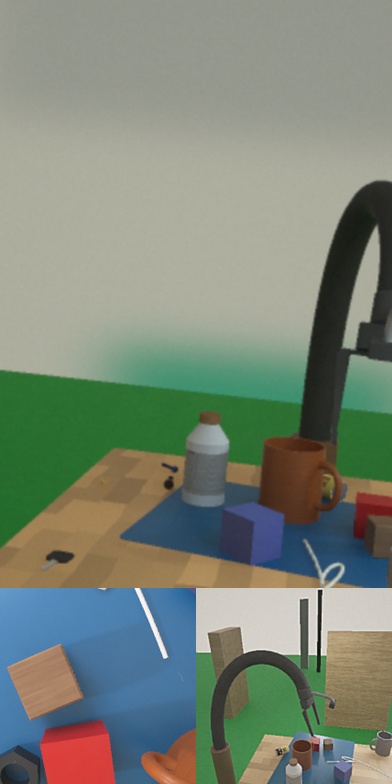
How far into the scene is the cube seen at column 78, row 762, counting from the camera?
It's roughly 7.8 inches from the lens.
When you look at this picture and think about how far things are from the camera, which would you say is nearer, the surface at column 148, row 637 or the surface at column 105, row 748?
The surface at column 105, row 748 is nearer.
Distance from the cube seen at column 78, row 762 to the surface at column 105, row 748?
They're about 0.8 inches apart.
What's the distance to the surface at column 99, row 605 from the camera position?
It's 9.4 inches away.
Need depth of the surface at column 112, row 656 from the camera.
Close to 9.6 inches.
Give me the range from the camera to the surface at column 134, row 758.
Roughly 9.9 inches from the viewpoint.
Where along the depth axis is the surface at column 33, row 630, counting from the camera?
Depth: 9.3 inches.
